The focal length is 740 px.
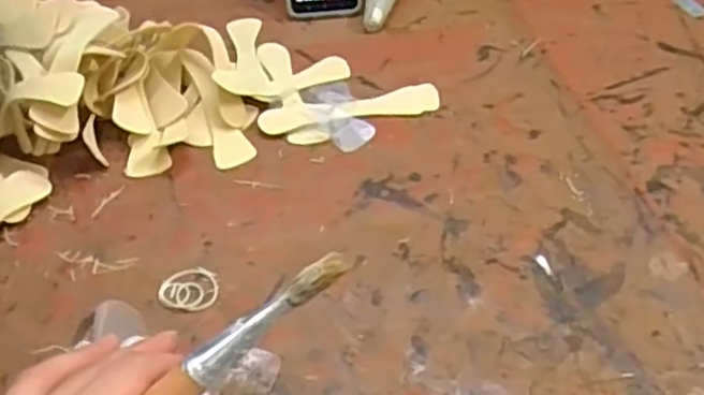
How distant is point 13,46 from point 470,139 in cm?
38.3

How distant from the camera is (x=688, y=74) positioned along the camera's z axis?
68.3cm

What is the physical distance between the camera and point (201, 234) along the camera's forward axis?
557 mm

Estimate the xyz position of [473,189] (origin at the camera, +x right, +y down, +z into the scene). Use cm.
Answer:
(9.8, -0.6, 59.5)

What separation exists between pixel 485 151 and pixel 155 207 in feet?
0.894

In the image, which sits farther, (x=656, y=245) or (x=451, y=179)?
(x=451, y=179)

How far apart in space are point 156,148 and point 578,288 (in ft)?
1.150

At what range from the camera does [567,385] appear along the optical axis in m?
0.473

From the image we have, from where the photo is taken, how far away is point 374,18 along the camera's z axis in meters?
0.752

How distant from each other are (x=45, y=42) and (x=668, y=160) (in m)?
0.513

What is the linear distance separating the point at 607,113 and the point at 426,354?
0.948 ft

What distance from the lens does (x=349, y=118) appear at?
637 millimetres

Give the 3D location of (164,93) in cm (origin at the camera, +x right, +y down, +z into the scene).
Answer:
(-16.3, -9.0, 64.4)

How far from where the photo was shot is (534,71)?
27.33 inches

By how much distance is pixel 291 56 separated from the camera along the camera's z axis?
2.326ft

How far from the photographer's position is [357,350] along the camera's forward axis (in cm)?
49.3

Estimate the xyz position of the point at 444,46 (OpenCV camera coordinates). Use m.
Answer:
(0.091, -0.148, 0.730)

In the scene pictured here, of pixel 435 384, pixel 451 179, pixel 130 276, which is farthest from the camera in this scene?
pixel 451 179

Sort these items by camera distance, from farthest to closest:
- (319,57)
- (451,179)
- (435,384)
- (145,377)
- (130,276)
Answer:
(319,57)
(451,179)
(130,276)
(435,384)
(145,377)

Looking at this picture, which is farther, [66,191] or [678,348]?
[66,191]

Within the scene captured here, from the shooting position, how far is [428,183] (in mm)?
601

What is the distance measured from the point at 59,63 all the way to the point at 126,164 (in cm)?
9.3
